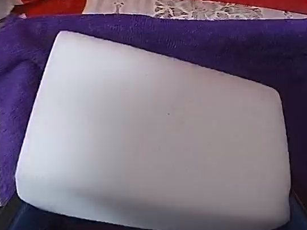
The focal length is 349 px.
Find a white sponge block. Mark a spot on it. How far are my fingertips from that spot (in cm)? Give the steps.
Where the fingertips would meet: pixel (160, 173), depth ~ 13.1 cm
White sponge block: pixel (155, 137), depth ~ 9.7 cm
Ahead = object depth - fingertip depth = 9.7 - 13.1 = -3.4 cm
Right of the fingertips ~ -0.1 cm
Down from the fingertips ~ -1.9 cm
Straight-line distance = sqrt(ahead**2 + right**2 + down**2) = sqrt((-3.4)**2 + (-0.1)**2 + (-1.9)**2) = 3.9 cm
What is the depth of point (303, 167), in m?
0.179
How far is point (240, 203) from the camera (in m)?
0.094
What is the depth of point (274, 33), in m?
0.188
